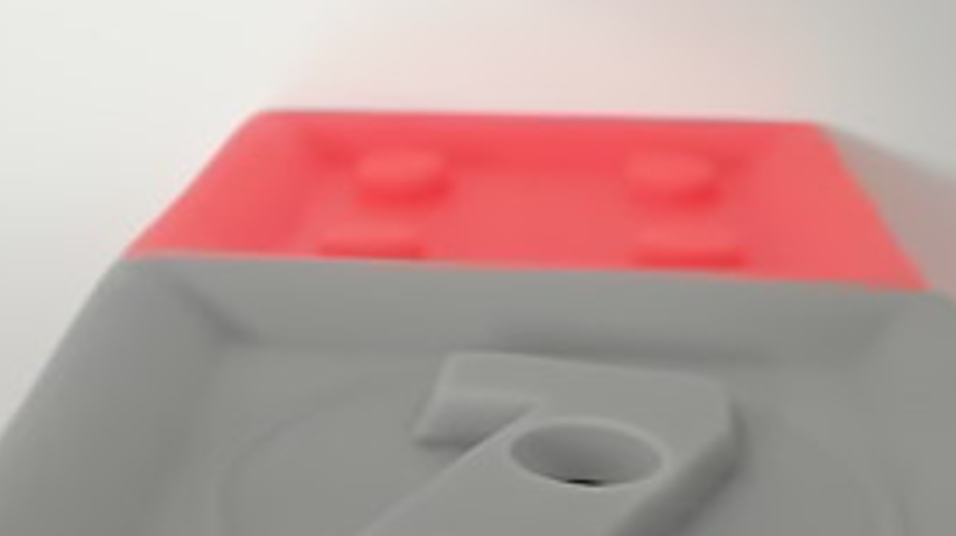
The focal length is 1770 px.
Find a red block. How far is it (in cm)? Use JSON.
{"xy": [754, 201], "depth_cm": 14.5}
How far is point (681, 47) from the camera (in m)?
0.16
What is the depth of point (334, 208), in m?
0.14
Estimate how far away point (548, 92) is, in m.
0.16
